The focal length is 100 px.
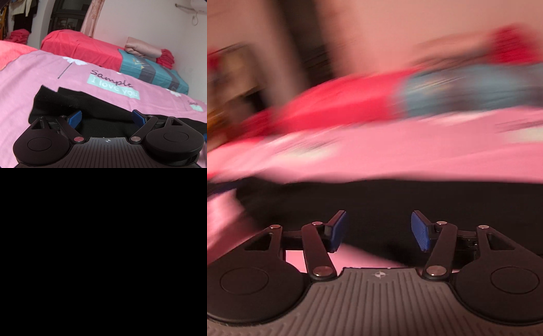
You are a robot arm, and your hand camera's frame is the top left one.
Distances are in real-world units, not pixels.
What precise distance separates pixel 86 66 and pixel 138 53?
0.911m

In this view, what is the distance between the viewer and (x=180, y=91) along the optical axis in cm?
96.5

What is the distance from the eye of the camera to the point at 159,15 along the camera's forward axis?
1.001m

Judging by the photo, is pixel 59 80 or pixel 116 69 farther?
pixel 116 69

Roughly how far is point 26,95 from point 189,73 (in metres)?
1.599

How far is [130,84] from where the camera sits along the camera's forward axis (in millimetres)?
380

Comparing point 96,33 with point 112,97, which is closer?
point 112,97

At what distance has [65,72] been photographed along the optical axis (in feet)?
0.992

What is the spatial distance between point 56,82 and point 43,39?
2.585ft

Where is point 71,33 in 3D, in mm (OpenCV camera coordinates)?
(-378, -569, 858)

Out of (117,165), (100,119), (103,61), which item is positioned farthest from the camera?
(103,61)

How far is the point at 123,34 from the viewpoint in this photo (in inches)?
48.61

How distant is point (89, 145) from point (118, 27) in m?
1.458

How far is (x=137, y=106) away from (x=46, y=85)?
28.7cm

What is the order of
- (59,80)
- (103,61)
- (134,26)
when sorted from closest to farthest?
(59,80) < (103,61) < (134,26)

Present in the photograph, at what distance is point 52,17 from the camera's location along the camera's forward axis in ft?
3.937

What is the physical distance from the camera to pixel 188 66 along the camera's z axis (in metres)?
1.010

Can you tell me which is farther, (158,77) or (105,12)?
(105,12)

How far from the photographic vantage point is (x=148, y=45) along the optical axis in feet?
3.477

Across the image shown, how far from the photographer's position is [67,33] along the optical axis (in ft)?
2.708

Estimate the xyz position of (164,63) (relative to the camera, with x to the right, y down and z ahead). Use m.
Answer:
(0.867, -0.366, 1.240)

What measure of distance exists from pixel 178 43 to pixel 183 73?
0.562m

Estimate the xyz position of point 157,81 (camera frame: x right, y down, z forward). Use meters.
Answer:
(0.513, -0.064, 0.892)
